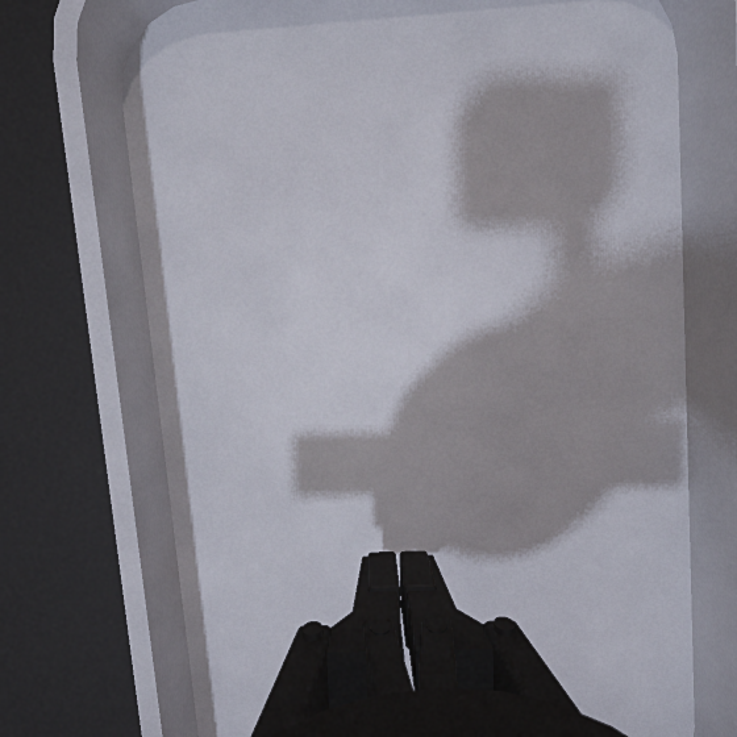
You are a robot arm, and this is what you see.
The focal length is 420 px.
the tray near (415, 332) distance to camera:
15 cm
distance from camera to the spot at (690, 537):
15 cm
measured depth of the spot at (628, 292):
14 cm
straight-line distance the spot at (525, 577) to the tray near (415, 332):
10 cm
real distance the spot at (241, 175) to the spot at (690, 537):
20 cm
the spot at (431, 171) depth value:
14 cm
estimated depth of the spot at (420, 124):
14 cm
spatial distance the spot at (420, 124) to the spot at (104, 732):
25 cm
